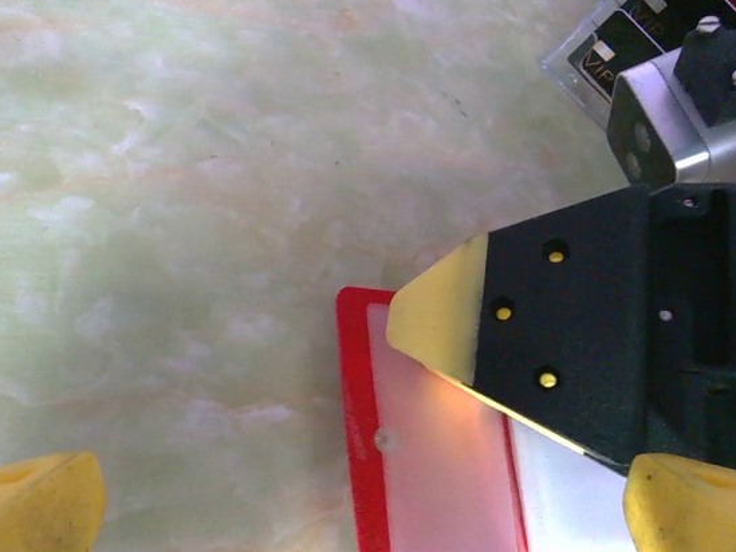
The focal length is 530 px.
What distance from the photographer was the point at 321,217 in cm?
21.4

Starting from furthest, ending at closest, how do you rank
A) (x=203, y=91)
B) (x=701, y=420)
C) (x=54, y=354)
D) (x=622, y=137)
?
(x=203, y=91)
(x=622, y=137)
(x=54, y=354)
(x=701, y=420)

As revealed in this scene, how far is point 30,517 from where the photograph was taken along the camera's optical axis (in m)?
0.075

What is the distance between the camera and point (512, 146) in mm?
269

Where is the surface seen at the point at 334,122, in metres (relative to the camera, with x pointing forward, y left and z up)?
(0.232, 0.015, 0.067)

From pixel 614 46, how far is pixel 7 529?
324 mm

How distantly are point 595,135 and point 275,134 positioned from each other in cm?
18.5

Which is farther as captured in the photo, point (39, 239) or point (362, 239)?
point (362, 239)

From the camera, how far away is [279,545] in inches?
6.57

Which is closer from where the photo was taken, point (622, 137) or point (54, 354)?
point (54, 354)

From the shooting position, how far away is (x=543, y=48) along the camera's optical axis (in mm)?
306

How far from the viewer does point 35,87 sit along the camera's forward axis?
0.187 m

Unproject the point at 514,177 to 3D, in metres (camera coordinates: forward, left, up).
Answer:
(0.262, -0.072, 0.049)

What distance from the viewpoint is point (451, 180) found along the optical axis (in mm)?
246

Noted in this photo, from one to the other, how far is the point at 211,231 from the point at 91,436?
0.080 metres

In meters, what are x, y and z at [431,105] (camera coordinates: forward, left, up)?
(0.258, -0.031, 0.083)

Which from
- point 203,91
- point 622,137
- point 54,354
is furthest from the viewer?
point 203,91

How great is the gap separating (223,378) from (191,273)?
3.9 centimetres

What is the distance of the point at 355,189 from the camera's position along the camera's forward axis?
0.736ft

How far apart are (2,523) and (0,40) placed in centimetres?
18.8

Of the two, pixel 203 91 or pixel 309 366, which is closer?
pixel 309 366

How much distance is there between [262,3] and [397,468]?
209mm

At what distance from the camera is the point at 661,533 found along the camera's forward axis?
8.4 centimetres
